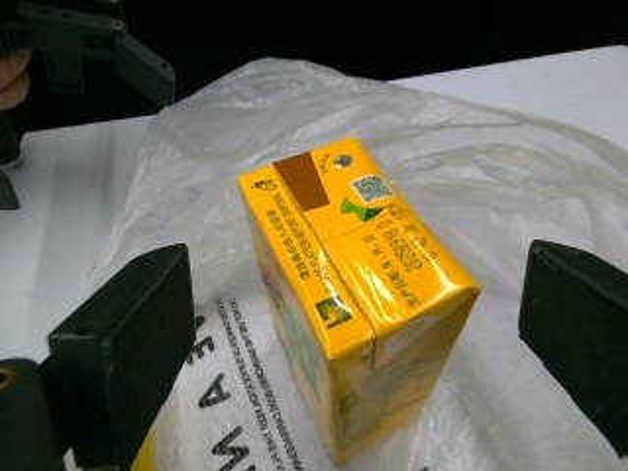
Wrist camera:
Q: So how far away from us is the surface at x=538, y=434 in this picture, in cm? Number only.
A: 17.3
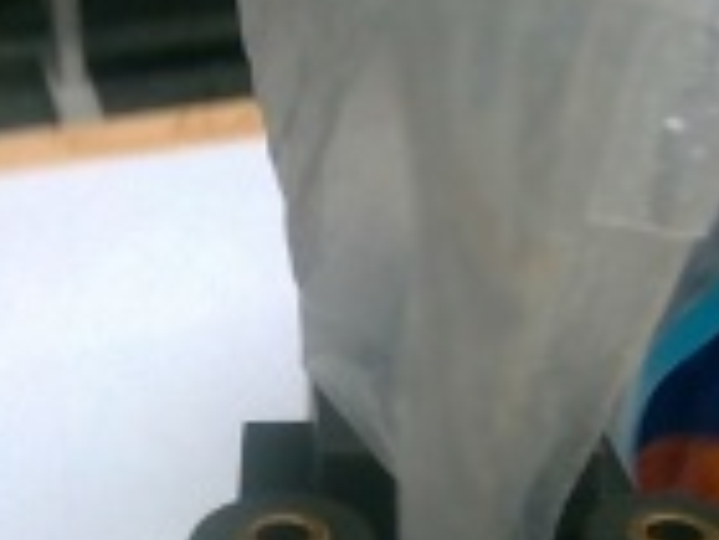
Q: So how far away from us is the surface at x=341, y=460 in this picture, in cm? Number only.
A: 9.1
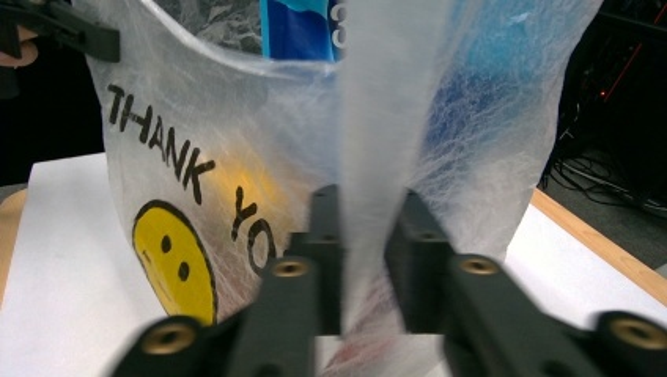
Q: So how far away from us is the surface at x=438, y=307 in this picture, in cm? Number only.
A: 7.9
